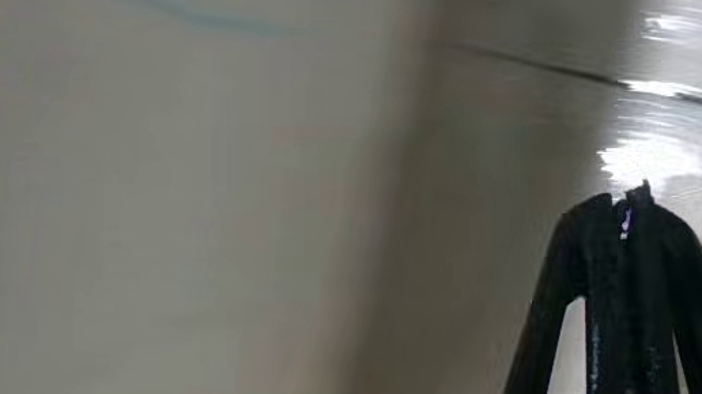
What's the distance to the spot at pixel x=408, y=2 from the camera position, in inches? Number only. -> 13.1
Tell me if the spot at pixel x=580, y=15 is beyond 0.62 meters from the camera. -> no
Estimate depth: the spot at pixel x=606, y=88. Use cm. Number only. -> 30.7
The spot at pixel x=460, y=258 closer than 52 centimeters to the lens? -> yes
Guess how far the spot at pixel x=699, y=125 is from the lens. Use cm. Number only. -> 29.4
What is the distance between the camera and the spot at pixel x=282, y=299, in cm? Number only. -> 35.3
